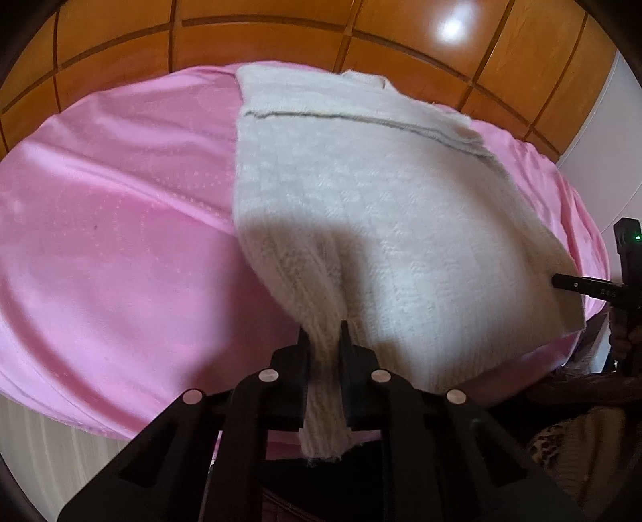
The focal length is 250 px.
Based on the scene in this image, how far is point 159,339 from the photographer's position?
10.9 centimetres

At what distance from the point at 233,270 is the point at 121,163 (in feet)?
0.596

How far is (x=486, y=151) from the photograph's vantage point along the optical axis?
0.326 metres

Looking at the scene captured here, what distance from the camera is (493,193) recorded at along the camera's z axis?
26.9cm

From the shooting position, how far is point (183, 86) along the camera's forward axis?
0.282m

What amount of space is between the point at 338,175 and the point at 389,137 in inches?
4.64

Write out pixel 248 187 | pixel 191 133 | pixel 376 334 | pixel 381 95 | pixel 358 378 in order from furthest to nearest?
pixel 381 95
pixel 191 133
pixel 248 187
pixel 376 334
pixel 358 378

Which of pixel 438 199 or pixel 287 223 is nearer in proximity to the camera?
pixel 287 223

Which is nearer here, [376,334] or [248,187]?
[376,334]

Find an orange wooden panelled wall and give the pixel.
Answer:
(280,31)

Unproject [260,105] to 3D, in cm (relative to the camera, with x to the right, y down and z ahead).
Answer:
(-6.6, -18.9, 23.5)

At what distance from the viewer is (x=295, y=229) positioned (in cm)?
15.7

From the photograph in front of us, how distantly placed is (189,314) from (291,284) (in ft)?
0.196

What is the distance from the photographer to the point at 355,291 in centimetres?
14.8

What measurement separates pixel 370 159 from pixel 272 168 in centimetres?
10.2

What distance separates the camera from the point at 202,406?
0.062 metres

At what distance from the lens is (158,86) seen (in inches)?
10.71

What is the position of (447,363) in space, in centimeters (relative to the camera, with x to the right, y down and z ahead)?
(8.7, 6.3, 13.9)

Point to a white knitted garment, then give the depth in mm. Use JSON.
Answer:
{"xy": [372, 192], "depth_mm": 202}

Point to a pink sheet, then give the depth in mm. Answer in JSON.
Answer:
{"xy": [120, 209], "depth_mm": 144}
